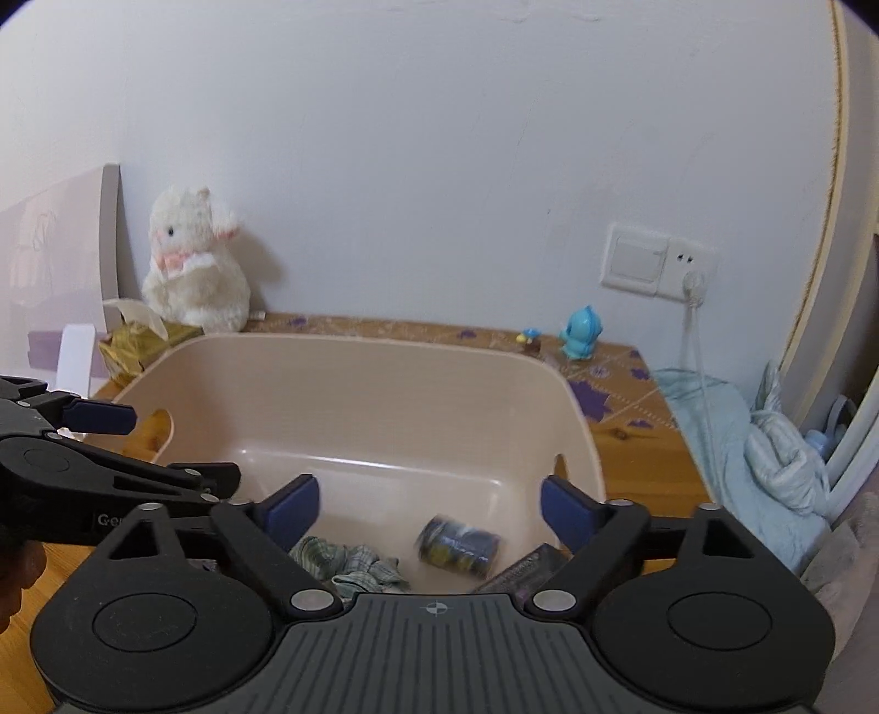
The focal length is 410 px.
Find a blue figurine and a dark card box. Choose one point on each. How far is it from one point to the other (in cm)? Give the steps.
Blue figurine: at (580, 333), depth ≈ 50.2 cm
Dark card box: at (529, 571), depth ≈ 16.5 cm
Gap in the image plane ≈ 21.0 cm
Depth gap = 50.2 - 16.5 = 33.7 cm
Total distance = sqrt(gap in the image plane^2 + depth gap^2) = sqrt(21.0^2 + 33.7^2) = 39.7 cm
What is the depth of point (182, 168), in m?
0.48
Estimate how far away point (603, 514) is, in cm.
9.9
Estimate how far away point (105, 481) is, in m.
0.10
